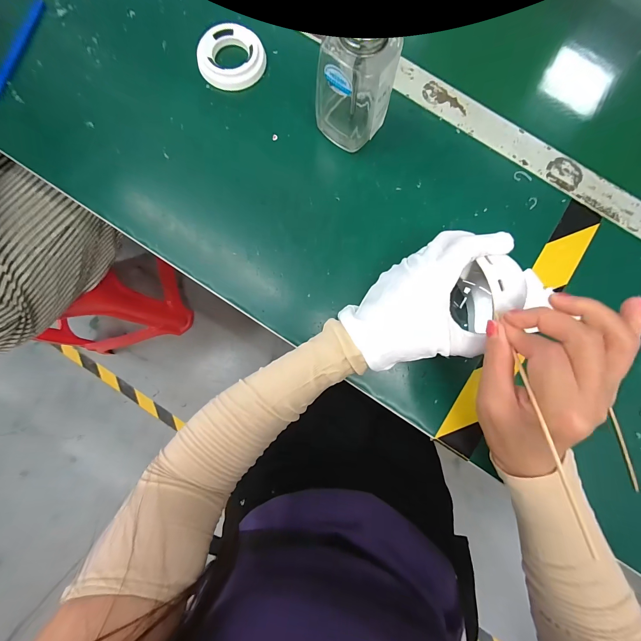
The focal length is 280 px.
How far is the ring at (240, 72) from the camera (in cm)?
31.2
